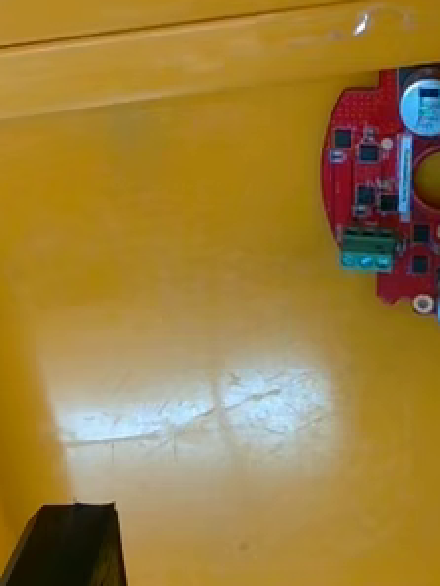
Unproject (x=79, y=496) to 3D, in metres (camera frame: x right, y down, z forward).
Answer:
(-0.051, 0.074, 0.310)

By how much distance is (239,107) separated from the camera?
227mm

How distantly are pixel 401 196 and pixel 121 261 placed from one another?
3.63 inches

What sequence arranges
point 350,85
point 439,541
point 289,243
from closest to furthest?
point 350,85
point 289,243
point 439,541

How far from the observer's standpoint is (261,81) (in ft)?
0.515

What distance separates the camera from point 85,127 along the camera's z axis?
0.770ft

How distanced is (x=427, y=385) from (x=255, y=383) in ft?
0.194

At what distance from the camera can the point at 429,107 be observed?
0.198 meters

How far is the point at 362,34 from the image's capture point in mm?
149

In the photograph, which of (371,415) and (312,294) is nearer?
(312,294)

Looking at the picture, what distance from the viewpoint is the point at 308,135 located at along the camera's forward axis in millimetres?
229

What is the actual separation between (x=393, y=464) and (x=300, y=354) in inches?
2.29

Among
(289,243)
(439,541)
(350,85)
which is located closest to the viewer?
(350,85)

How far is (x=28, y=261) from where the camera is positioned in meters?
0.260

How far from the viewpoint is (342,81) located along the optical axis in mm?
220

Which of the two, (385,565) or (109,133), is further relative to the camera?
(385,565)

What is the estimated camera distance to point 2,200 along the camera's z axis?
0.820 ft

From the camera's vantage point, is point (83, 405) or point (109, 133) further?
point (83, 405)

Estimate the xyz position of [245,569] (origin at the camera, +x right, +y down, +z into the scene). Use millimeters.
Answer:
(11, 105, 322)

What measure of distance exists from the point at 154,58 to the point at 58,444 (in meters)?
0.180

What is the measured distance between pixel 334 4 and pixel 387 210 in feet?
0.314

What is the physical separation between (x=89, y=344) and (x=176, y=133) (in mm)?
83

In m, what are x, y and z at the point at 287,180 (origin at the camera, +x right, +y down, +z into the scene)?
(0.021, -0.035, 0.237)
